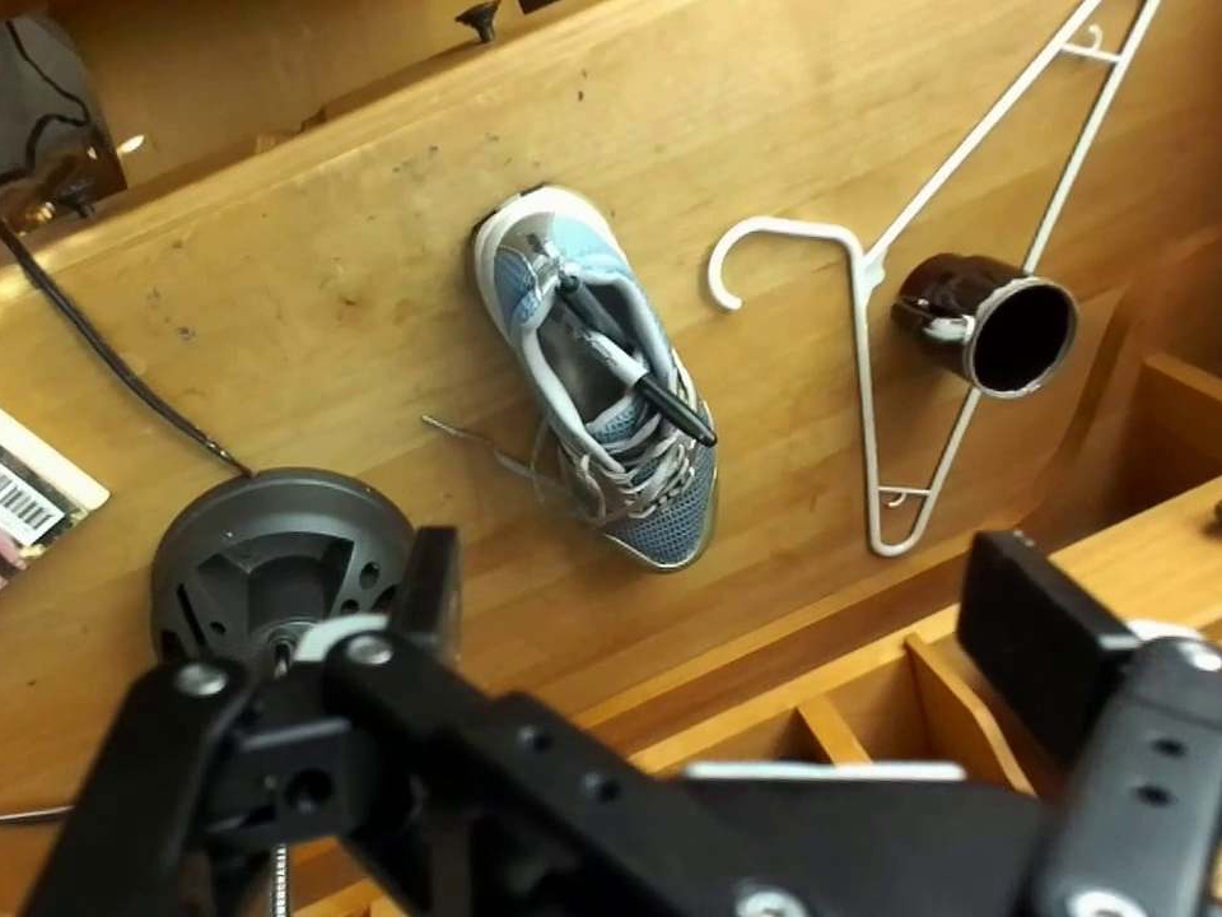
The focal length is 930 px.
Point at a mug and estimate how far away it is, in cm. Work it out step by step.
Location: (990, 316)
Opposite edges: (906, 281), (1063, 360)
Size in the image = √((1063 - 906)² + (360 - 281)²) = 176 px
Physical size ≈ 10.5 cm
Depth = focal length × physical size / size in the image = 930 × 10.5 / 176 = 55.5 cm
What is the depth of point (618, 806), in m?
0.083
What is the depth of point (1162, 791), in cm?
8.5
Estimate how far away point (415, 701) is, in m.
0.105
